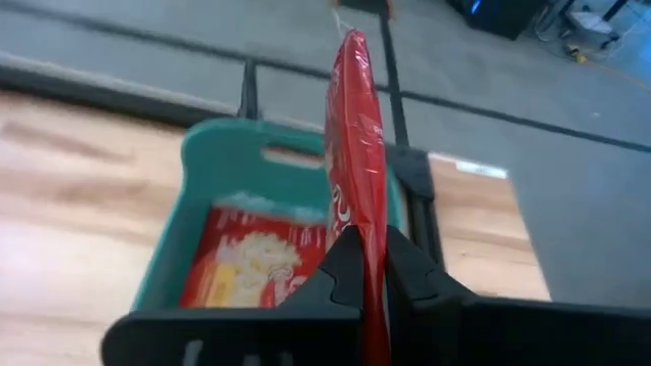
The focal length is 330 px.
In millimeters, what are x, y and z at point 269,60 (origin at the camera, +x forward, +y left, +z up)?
(1861, 311, 682)

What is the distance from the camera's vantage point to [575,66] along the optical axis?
2.964m

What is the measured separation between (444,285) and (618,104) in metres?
3.623

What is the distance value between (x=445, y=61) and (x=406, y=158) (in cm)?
236.2

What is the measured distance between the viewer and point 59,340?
198mm

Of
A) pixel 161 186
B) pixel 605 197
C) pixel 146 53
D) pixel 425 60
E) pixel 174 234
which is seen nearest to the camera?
pixel 174 234

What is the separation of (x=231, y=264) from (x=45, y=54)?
1.842m

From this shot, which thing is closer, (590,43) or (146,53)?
(146,53)

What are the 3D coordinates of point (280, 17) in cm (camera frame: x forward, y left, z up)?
(217.4, 29.1, 108.0)

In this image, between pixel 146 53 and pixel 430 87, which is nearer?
pixel 146 53

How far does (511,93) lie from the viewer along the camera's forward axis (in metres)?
2.356

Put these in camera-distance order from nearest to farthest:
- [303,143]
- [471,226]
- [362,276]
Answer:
[362,276]
[303,143]
[471,226]

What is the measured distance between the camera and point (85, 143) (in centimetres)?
28.3

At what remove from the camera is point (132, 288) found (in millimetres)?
224

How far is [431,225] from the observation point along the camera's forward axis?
0.310 meters

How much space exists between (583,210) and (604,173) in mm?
484

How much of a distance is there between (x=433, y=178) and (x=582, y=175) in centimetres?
211.5

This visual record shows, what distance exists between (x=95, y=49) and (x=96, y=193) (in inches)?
68.65

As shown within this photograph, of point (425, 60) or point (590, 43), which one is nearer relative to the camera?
point (425, 60)

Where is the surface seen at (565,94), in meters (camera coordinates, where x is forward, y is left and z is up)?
(2.568, -1.884, 0.696)

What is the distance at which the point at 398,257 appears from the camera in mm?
80

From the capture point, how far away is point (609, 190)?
1.907m

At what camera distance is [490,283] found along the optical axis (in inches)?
11.87
